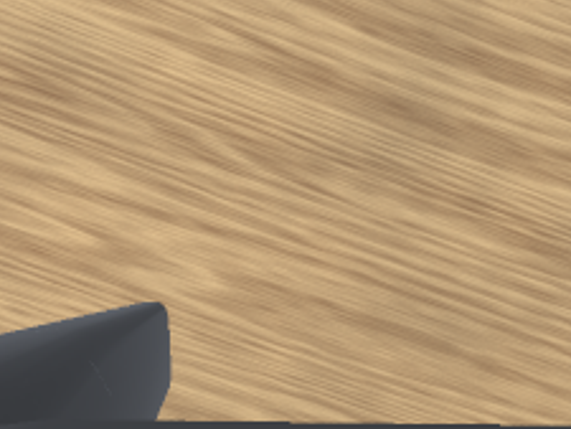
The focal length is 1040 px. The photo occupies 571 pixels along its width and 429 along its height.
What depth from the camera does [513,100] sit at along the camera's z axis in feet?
1.02

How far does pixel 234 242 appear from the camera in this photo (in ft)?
1.11

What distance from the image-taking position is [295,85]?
1.049 ft

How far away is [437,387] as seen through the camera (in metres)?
0.34

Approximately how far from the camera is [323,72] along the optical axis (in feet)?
1.04

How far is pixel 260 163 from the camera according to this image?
329mm

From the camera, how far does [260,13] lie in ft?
1.03

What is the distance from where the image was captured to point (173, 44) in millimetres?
322
